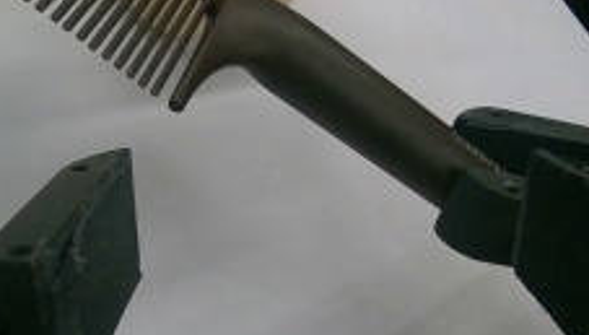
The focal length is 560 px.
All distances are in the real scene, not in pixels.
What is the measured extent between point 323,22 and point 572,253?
24.7 cm

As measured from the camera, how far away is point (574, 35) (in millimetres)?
496

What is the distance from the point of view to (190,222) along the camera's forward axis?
20.7 centimetres

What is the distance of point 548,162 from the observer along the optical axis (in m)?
0.099

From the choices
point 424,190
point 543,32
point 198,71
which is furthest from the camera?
point 543,32

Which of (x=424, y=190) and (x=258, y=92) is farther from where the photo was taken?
(x=258, y=92)

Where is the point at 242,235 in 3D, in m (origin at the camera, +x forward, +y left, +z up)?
(0.217, 0.020, -0.026)

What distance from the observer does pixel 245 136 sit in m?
0.243

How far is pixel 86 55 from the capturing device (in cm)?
21.6

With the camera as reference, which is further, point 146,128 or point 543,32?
point 543,32

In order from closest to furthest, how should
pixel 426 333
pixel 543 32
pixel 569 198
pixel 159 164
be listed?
pixel 569 198
pixel 159 164
pixel 426 333
pixel 543 32

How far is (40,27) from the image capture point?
0.211m

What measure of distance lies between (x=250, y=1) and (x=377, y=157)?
47 mm

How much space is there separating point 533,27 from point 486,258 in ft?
1.225

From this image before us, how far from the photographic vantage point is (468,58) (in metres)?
0.382

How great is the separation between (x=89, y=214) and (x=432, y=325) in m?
0.202

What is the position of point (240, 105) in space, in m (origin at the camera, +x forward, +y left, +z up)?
(0.250, 0.025, 0.028)

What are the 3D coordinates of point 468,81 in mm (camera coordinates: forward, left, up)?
(368, -111, 55)

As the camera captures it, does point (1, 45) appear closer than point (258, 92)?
Yes

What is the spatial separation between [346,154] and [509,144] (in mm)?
126

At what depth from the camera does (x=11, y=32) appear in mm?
203

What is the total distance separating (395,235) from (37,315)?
0.213 metres

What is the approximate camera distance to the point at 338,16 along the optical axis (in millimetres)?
329
